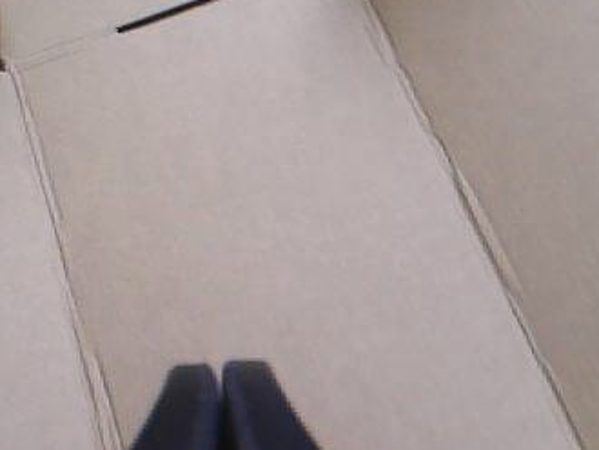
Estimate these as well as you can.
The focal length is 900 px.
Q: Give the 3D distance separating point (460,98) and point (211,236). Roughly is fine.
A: 13 centimetres
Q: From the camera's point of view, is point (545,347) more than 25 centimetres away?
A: yes
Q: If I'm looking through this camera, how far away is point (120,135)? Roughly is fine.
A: 41 centimetres
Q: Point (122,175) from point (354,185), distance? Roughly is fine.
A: 11 centimetres
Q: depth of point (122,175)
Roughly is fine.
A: 40 centimetres
